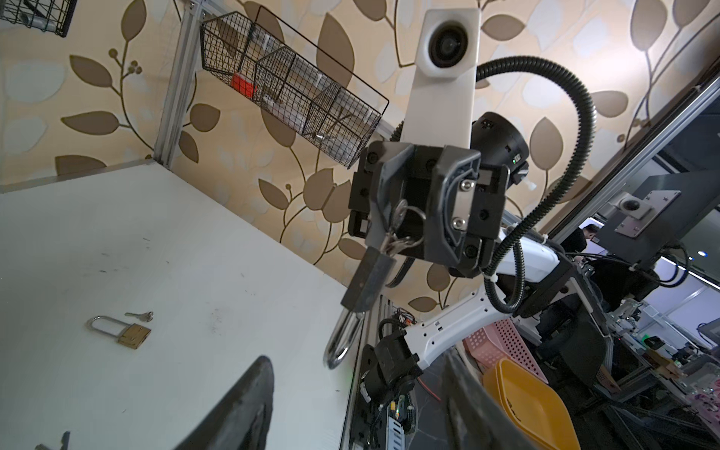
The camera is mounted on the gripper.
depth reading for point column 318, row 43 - 60 cm
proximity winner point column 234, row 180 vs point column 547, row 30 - point column 547, row 30
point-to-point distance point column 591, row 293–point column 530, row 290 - 31 cm
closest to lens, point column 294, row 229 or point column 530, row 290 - point column 530, row 290
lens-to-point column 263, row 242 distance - 70 cm
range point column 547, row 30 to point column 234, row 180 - 85 cm
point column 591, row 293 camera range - 60 cm
